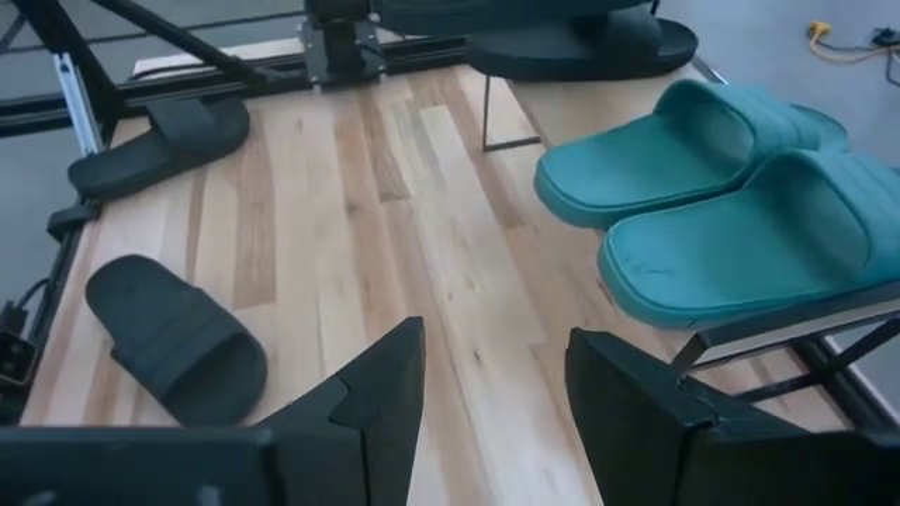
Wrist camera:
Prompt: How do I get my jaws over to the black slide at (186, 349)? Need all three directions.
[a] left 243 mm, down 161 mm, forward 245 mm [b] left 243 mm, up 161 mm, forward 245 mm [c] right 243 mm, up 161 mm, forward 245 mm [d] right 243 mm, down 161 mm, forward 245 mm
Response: [a] left 243 mm, down 161 mm, forward 245 mm

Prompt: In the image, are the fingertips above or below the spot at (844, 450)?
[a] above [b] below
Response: [a] above

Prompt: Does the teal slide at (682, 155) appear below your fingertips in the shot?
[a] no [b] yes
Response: [a] no

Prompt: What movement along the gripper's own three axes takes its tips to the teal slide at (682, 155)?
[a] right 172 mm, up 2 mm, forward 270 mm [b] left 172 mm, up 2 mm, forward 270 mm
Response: [a] right 172 mm, up 2 mm, forward 270 mm

